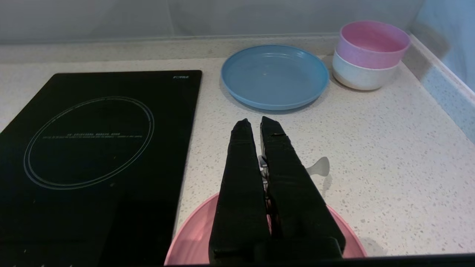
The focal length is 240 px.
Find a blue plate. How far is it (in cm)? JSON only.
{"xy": [274, 76], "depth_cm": 47.4}
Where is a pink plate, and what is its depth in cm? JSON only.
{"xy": [188, 247], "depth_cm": 24.9}
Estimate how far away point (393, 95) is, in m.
0.441
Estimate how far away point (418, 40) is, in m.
0.499
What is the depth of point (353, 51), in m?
0.400
